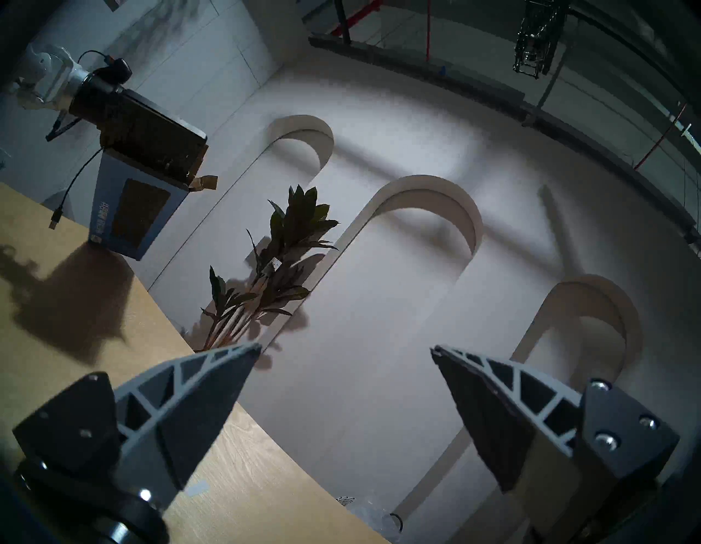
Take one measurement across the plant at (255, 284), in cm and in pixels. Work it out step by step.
Physical size: about 119.0 cm
Edges: (204, 342), (327, 204)
Size in the image = sqrt((327 - 204)^2 + (342 - 204)^2) = 185 px
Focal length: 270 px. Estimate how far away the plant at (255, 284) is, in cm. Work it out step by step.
Distance = focal length * physical size / size in the image = 270 * 119.0 / 185 = 173.7 cm
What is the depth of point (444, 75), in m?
2.01
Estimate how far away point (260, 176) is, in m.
2.40
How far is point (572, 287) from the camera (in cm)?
163.4
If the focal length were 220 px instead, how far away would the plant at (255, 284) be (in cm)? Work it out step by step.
Distance = focal length * physical size / size in the image = 220 * 119.0 / 185 = 141.5 cm
